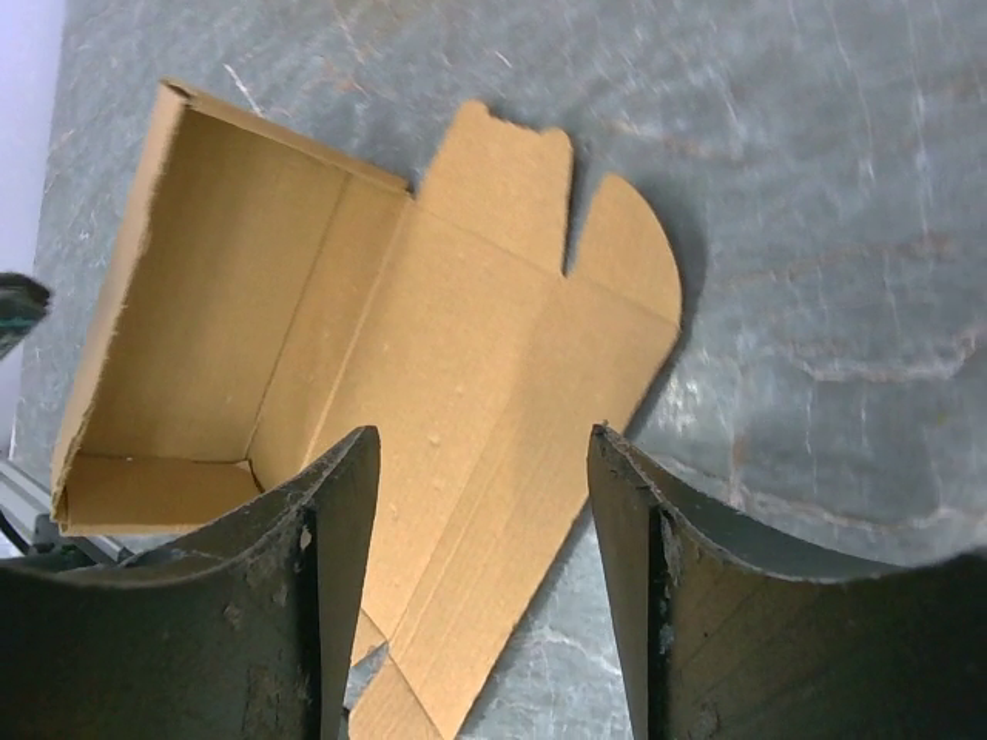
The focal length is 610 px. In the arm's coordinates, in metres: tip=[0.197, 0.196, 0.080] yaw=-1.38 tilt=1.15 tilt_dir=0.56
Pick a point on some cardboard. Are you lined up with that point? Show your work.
Cardboard: at (289, 301)
Where the gripper would land if lowered vertically: (609, 446)
Gap right in the picture: about -0.171 m
Gap up in the picture: about 0.076 m
Picture right, in the arm's axes = (cos(yaw), sin(yaw)) = (cos(-1.38), sin(-1.38)) = (0.190, -0.982)
Picture up, in the arm's axes = (-sin(yaw), cos(yaw)) = (0.982, 0.190)
Move = gap right * picture right + gap up * picture up = -0.171 * (0.190, -0.982) + 0.076 * (0.982, 0.190) = (0.042, 0.182) m
Target = tip + move = (0.197, 0.196) + (0.042, 0.182) = (0.239, 0.378) m
Distance to move = sqrt(0.042^2 + 0.182^2) = 0.187 m
Lined up (within 0.02 m)? 0.187 >= 0.02, so no
